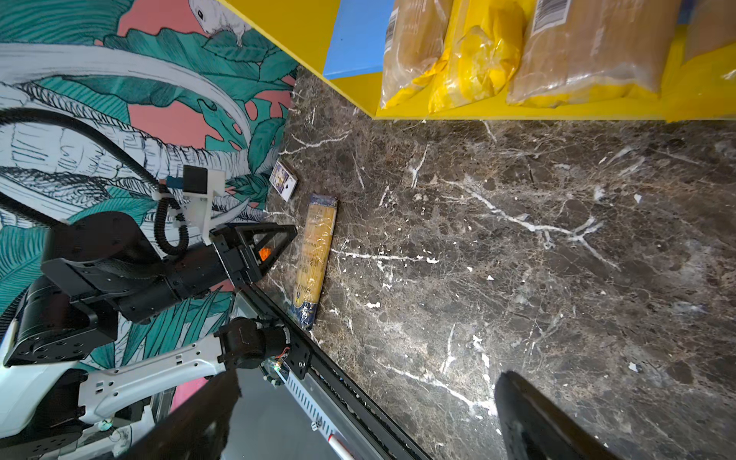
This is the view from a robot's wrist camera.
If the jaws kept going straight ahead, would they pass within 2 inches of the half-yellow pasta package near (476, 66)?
no
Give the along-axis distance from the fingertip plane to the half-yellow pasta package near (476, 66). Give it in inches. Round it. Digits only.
7
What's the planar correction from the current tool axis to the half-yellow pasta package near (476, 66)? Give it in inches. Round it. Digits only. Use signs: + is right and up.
3, 4
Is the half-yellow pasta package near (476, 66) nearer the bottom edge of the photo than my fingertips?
no
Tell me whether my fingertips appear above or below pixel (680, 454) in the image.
above
